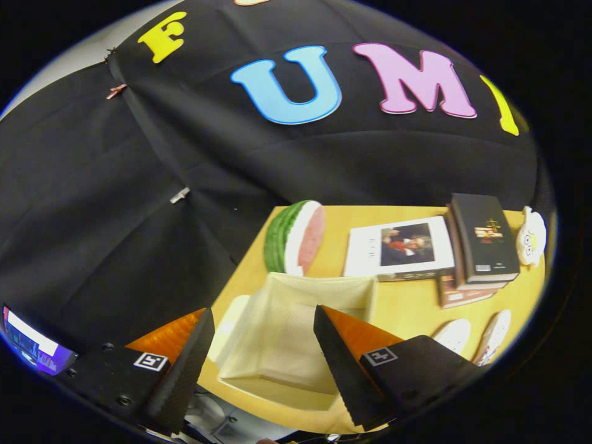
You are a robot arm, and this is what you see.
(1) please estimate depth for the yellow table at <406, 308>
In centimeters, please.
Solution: 39.2 cm
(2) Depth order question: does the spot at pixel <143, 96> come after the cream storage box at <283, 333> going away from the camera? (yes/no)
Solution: yes
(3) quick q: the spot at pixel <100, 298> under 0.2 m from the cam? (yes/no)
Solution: no
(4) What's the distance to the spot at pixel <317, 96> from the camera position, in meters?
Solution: 0.550 m
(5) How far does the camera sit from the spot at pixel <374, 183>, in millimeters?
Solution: 752 mm
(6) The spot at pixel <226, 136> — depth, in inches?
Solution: 28.7 in
